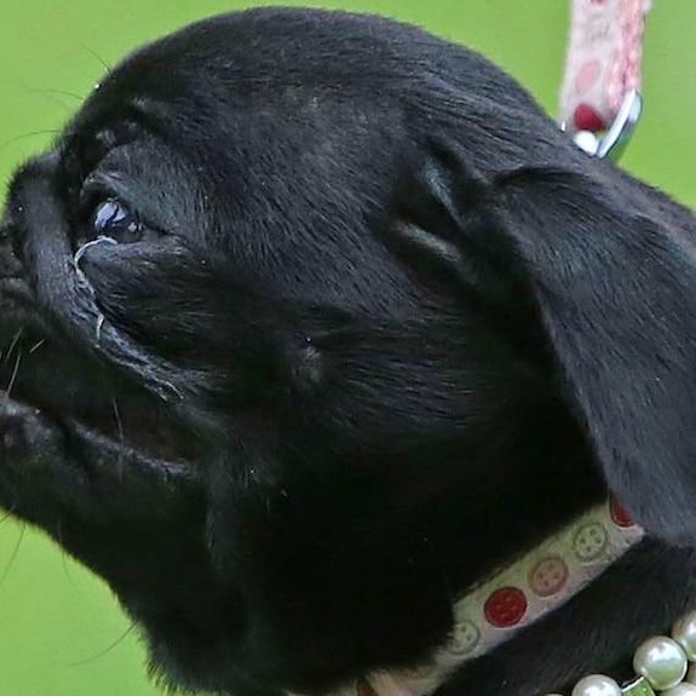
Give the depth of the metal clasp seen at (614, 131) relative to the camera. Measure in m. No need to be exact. About 0.43 m.
